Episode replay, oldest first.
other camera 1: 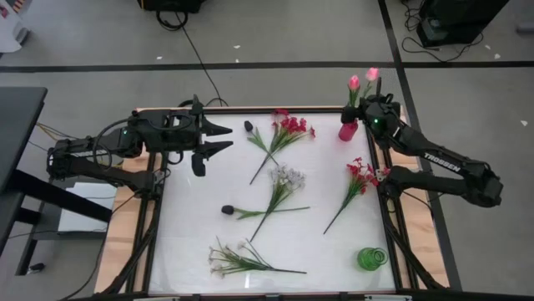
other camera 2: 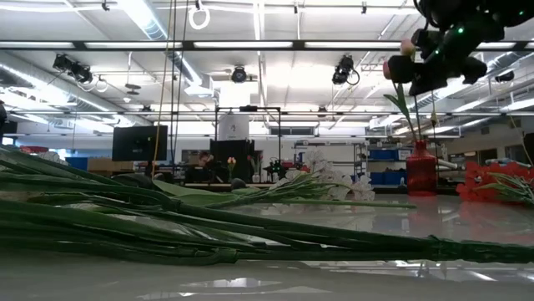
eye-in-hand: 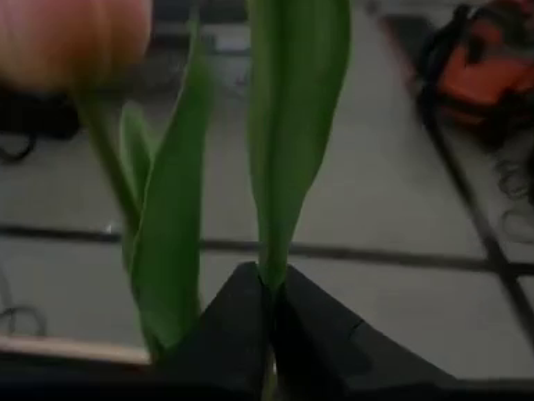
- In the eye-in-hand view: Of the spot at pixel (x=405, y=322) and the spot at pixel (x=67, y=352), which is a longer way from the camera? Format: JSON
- {"answer": "spot at pixel (x=405, y=322)"}
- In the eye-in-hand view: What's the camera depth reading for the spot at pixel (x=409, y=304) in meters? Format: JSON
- {"answer_m": 1.52}
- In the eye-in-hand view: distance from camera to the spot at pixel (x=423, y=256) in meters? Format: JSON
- {"answer_m": 1.70}
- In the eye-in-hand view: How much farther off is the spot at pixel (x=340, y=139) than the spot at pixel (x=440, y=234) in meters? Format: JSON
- {"answer_m": 0.56}
